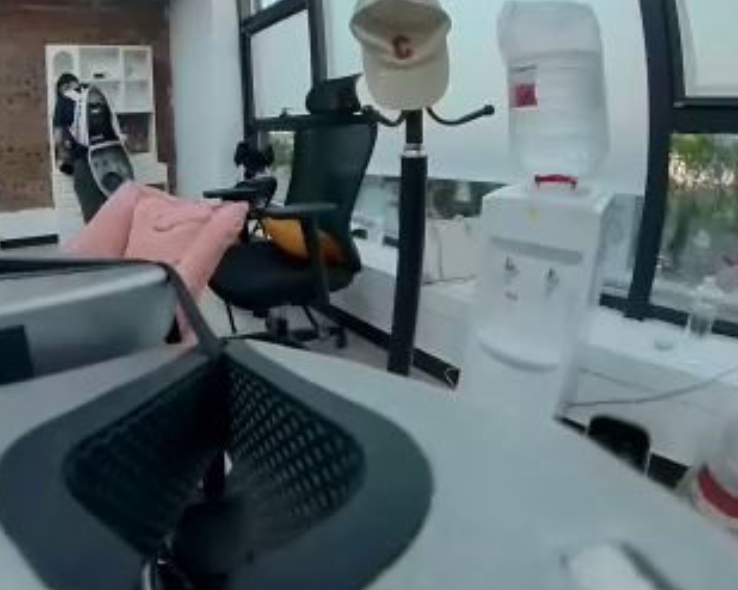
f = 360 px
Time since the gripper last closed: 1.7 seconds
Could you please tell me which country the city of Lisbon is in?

Portugal

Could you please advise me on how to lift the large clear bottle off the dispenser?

Upright, with both hands, avoiding spills

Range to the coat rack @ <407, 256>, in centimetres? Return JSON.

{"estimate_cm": 70}

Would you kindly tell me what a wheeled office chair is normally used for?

Sitting at a desk

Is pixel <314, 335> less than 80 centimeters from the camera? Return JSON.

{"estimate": false}

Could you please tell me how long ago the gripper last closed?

The gripper last closed 1.7 seconds ago.

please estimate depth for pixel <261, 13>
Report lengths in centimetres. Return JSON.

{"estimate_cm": 199}

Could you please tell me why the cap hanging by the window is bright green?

The cap is actually beige or cream, not bright green.

